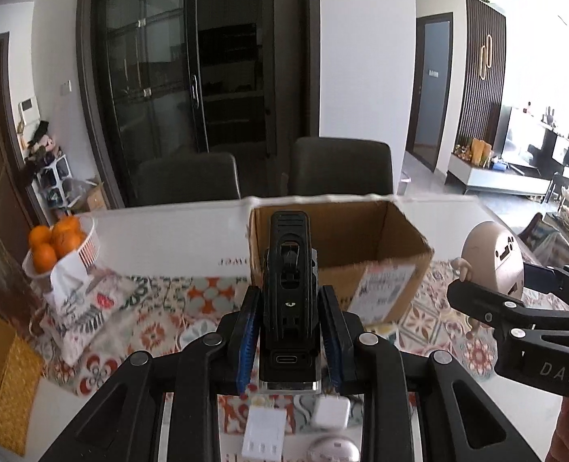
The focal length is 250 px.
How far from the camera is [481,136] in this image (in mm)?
2070

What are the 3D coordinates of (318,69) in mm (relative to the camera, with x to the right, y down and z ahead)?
(184, -896, 1163)

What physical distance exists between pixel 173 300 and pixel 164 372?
1.326ft

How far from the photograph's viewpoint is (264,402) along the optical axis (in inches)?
11.02

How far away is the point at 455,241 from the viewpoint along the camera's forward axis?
1.740ft

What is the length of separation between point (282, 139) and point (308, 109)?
349 mm

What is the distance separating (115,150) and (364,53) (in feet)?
5.835

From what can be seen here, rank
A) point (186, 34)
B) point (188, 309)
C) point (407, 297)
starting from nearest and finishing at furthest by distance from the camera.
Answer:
point (407, 297) → point (188, 309) → point (186, 34)

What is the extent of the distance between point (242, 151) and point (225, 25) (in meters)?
1.816

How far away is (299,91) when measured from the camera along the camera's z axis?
4.680 feet

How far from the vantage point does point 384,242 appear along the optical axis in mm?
425

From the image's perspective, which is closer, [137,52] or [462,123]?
[137,52]

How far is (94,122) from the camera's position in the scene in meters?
1.222

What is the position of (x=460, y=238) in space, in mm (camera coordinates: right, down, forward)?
(465, 19, 541)

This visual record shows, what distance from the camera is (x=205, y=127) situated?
144.1cm

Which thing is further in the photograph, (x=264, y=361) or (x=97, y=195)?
(x=97, y=195)

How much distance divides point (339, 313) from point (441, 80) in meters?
4.040

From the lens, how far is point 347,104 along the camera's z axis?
1293 mm

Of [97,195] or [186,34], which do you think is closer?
[186,34]

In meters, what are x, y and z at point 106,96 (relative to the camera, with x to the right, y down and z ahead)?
(-1.231, -0.921, 1.192)

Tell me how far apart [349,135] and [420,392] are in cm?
153.8

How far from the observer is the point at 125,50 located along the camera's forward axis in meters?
1.043

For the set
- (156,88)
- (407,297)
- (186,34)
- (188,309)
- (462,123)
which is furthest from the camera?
(462,123)
